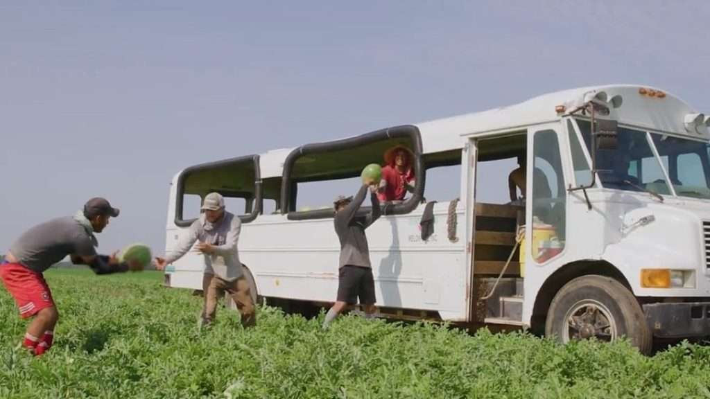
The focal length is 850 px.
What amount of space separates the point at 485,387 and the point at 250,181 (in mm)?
10418

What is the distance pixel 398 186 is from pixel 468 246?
5.83 ft

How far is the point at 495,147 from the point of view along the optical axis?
1127 centimetres

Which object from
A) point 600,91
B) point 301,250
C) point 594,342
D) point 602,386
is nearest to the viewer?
point 602,386

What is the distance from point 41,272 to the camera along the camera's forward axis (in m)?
8.28

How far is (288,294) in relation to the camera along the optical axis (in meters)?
13.2

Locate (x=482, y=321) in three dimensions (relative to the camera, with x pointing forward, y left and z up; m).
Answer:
(10.03, -1.50, -1.43)

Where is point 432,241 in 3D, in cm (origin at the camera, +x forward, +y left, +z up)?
(1057, -96, -52)

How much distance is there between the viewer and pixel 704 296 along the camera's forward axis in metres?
8.36

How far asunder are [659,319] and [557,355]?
1644mm

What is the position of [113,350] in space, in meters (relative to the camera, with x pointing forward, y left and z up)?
(7.19, 2.03, -1.27)

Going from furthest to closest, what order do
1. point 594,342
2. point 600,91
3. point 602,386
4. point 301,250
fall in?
1. point 301,250
2. point 600,91
3. point 594,342
4. point 602,386

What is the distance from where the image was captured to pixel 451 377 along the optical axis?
5.95 m

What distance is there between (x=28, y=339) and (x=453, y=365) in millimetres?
4017

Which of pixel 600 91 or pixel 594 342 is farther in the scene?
pixel 600 91

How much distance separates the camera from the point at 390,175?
1153 cm

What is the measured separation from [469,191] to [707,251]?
9.35ft

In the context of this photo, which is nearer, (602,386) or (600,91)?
(602,386)

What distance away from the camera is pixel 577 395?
5.45 meters

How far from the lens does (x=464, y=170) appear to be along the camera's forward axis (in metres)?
10.4

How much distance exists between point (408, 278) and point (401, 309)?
0.52m

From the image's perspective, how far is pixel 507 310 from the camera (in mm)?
10008
